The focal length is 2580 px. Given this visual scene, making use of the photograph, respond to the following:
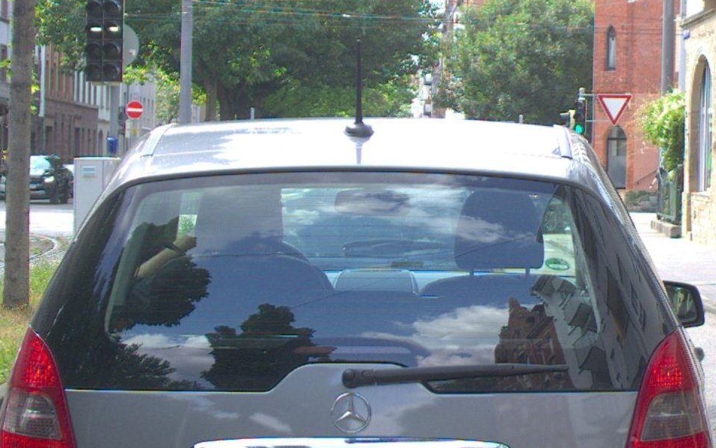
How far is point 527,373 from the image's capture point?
18.1ft

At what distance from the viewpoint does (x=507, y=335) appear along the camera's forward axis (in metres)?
5.59

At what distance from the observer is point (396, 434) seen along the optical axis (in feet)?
18.0

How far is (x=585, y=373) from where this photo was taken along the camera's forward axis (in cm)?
552
